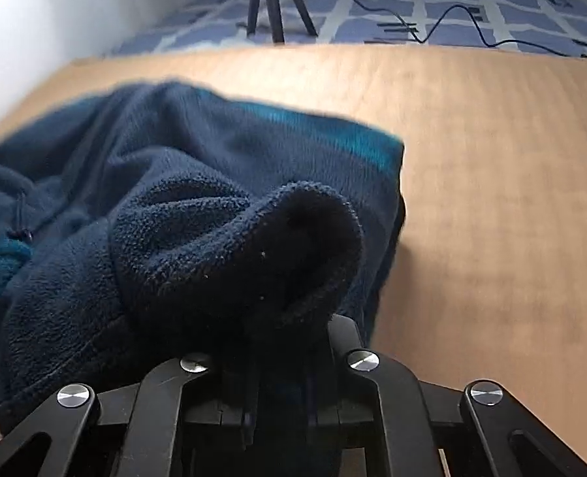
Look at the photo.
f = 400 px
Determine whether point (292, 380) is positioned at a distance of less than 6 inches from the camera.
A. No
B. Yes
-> B
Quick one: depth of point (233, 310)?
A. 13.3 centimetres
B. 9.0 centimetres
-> B
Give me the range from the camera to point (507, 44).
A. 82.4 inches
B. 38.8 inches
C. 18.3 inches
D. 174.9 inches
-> C
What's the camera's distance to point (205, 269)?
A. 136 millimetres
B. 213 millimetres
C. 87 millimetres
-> C
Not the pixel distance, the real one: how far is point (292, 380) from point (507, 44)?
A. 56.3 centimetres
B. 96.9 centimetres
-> A
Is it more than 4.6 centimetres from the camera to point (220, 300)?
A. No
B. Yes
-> B
